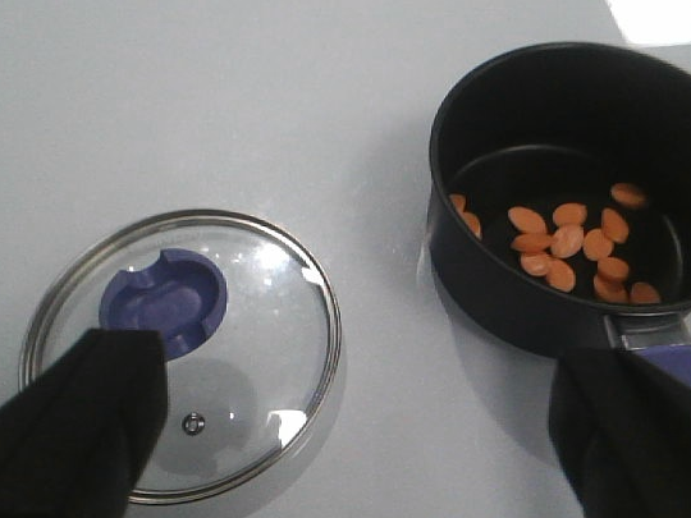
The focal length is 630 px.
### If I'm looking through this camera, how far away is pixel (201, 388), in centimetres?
35 cm

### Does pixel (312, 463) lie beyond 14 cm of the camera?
Yes

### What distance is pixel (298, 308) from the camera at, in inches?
15 in

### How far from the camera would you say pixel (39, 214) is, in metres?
0.41 m

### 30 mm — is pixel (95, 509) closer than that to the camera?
No

